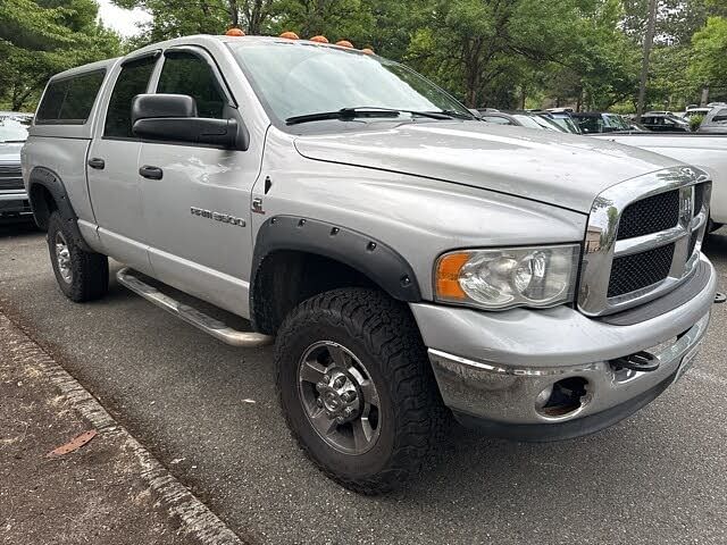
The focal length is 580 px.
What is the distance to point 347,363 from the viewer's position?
90.7 inches

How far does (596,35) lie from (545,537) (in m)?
24.4

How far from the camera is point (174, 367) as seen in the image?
11.9 feet

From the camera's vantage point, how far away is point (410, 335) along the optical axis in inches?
82.5

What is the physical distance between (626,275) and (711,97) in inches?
2011

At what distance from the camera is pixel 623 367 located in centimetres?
195

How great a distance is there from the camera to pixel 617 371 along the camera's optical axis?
194 centimetres

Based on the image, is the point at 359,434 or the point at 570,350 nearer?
the point at 570,350

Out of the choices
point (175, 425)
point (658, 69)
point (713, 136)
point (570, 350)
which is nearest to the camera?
point (570, 350)

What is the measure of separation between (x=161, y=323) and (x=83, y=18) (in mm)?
22613

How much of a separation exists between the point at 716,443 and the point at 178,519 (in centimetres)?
246

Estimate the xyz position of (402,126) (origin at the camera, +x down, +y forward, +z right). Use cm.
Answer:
(-71, 280, 19)

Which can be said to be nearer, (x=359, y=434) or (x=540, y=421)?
(x=540, y=421)

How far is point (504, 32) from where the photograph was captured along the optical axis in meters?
20.3

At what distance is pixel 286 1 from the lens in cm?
1574

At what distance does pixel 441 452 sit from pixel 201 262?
1.56 meters

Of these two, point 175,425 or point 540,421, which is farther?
point 175,425

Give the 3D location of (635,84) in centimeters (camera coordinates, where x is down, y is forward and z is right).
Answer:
(-910, 2797, 1317)

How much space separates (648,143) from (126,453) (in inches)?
223

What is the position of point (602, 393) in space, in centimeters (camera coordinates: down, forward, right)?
(40, 190, 79)

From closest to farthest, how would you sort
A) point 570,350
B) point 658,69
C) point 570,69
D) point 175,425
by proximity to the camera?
1. point 570,350
2. point 175,425
3. point 570,69
4. point 658,69

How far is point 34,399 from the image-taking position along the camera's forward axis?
10.4 ft

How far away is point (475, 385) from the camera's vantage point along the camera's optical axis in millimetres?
1872
